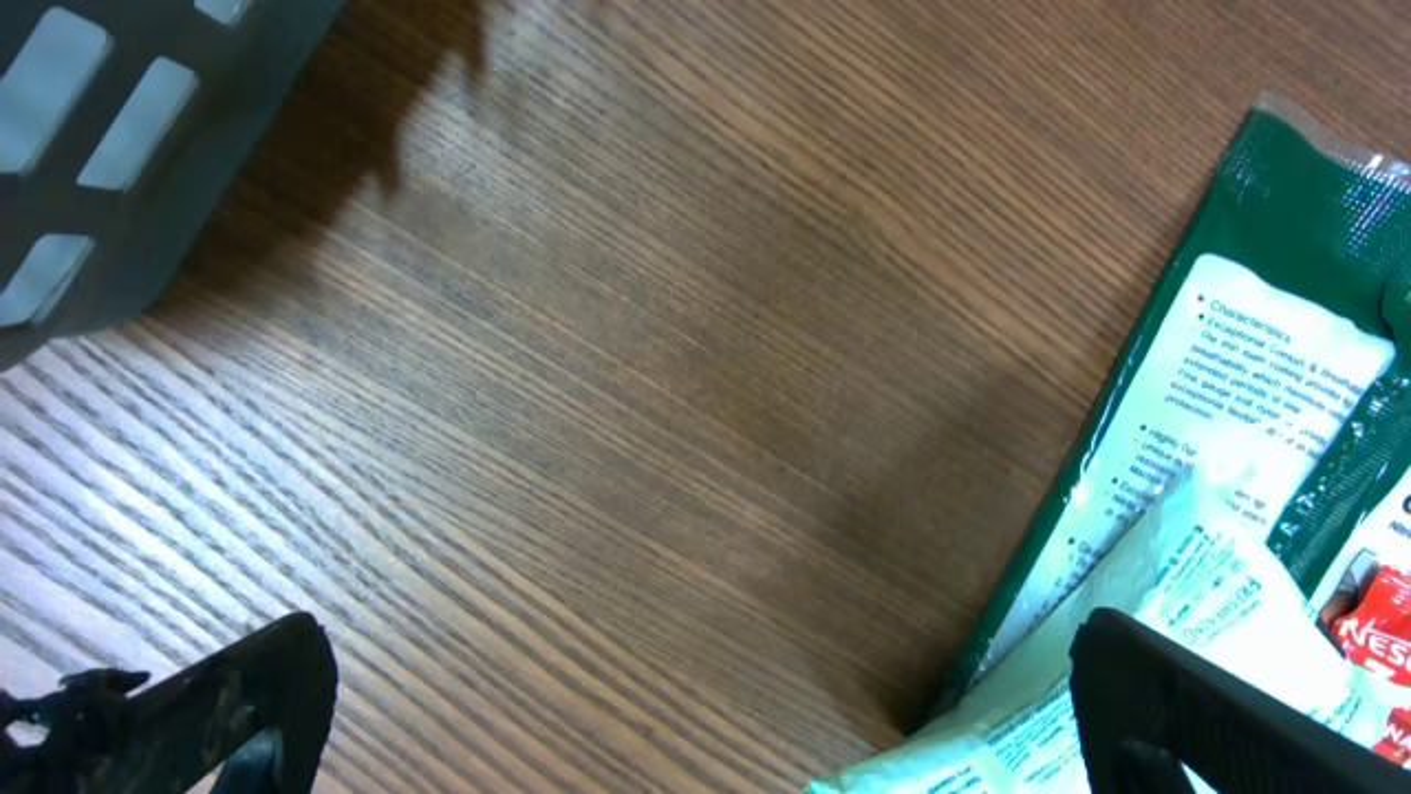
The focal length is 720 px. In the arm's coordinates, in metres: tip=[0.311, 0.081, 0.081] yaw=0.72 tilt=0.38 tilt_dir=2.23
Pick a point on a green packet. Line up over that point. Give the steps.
Green packet: at (1257, 349)
Where the gripper would land: (696, 500)
Offset right in the image ≈ 0.138 m
Offset up in the image ≈ 0.040 m
Image right, in the arm's axes = (cos(yaw), sin(yaw)) = (cos(0.72), sin(0.72)) = (0.752, 0.659)
Image up, in the arm's axes = (-sin(yaw), cos(yaw)) = (-0.659, 0.752)
Move = offset right × image right + offset up × image up = 0.138 × (0.752, 0.659) + 0.040 × (-0.659, 0.752) = (0.077, 0.121) m
Goal = tip + move = (0.311, 0.081) + (0.077, 0.121) = (0.388, 0.202) m
Length of the move = √(0.077² + 0.121²) = 0.143 m
Lined up to begin with (within 0.02 m)? 0.143 ≥ 0.02, so no
